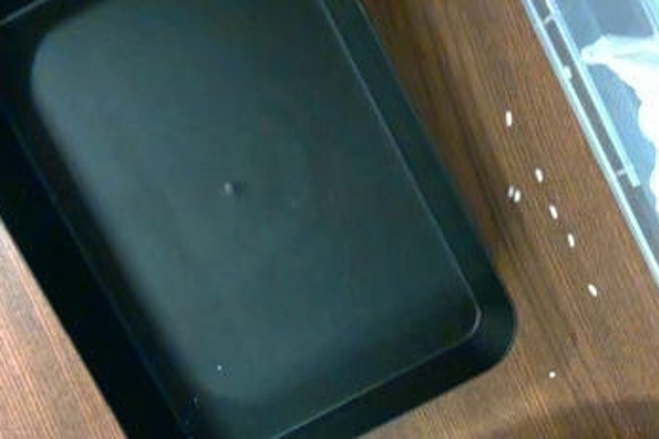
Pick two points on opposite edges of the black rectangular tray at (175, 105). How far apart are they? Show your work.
True span ~ 19.5 cm
Edge pixels: (29, 261), (393, 75)
Apparent span = sqrt((393 - 29)**2 + (261 - 75)**2) = 409 px
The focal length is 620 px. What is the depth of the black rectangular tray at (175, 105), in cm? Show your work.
Depth = focal length * true span / apparent span = 620 * 19.5 / 409 = 29.6 cm
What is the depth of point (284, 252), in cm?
31.6
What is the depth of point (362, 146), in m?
0.31
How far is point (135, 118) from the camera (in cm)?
30.8
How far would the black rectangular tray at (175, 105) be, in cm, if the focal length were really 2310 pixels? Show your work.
Depth = focal length * true span / apparent span = 2310 * 19.5 / 409 = 110.1 cm
